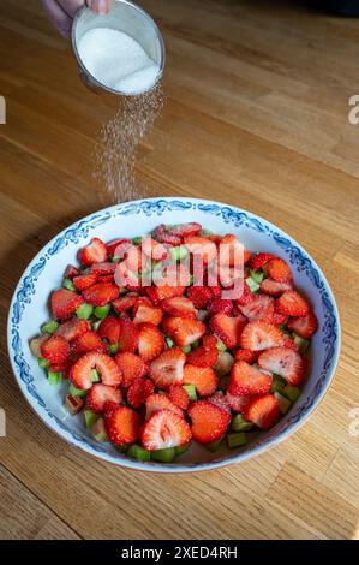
The sliced strawberry at [165, 430] appears at a camera distance of 0.62 metres.
The camera sees the surface at [276, 475] at a depth of 0.65 metres.
The strawberry slice at [97, 364] appears at a camera distance of 0.66 metres.
Measured point to point, the bowl rim at [159, 465] and the sliced strawberry at [165, 430] are 0.03 metres apart.
Looking at the surface at [303, 203] and the bowl rim, the one further back is the surface at [303, 203].
For the surface at [197, 122] versus the surface at [130, 450], the deeper object is the surface at [197, 122].
